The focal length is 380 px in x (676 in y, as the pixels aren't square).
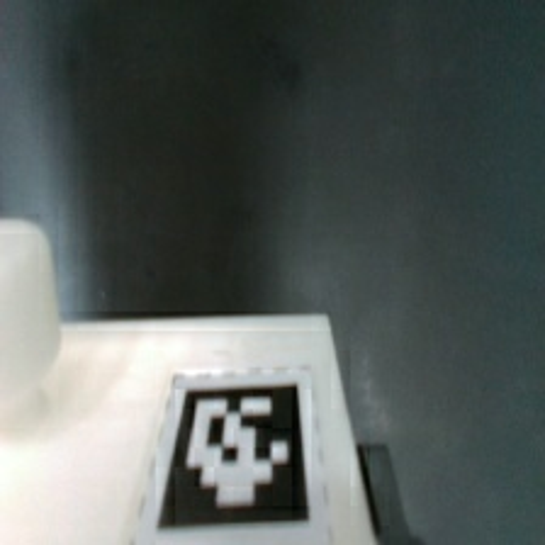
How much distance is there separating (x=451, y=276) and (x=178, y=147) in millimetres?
100

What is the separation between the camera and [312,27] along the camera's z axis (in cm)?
11.9

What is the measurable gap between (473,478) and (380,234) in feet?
0.255

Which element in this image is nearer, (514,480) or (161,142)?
(161,142)

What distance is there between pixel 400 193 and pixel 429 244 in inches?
0.64

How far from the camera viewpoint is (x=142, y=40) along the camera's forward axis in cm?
11.7

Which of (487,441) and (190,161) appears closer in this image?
(190,161)

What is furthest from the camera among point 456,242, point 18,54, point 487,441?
point 487,441

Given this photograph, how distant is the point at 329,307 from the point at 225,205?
4.3cm

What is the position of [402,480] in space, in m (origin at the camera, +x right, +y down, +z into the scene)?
(0.052, 0.050, 0.160)

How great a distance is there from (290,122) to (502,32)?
0.069m

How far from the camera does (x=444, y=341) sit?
0.481 feet

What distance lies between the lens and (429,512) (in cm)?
16.5

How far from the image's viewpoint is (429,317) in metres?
0.144

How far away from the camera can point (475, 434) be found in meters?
0.157

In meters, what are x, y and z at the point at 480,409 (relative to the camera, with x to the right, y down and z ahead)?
(0.082, 0.032, 0.155)

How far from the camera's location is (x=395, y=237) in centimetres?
13.6

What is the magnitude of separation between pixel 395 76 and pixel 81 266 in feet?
0.362

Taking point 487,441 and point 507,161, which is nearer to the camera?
point 507,161

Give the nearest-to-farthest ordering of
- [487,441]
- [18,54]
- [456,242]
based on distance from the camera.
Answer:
[18,54], [456,242], [487,441]

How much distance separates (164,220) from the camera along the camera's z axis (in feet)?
0.426

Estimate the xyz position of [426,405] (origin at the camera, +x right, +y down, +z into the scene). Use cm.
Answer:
(6.0, 3.1, 15.3)

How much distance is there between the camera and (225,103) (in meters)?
0.122
